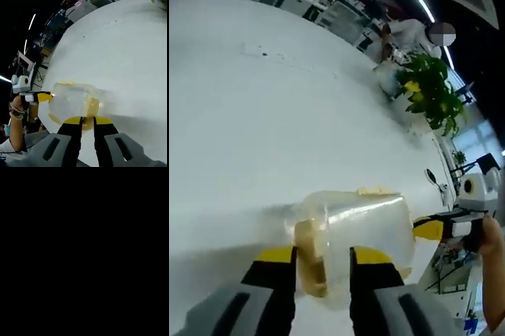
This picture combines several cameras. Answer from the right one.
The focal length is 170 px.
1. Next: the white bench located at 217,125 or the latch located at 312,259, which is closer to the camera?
the latch
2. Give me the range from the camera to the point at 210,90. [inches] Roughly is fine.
about 6 inches
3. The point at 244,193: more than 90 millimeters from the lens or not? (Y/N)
Y
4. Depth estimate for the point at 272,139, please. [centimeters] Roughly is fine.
about 20 centimeters
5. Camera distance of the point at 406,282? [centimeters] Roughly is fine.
about 28 centimeters
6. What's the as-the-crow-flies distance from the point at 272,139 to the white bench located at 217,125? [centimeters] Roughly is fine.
about 8 centimeters
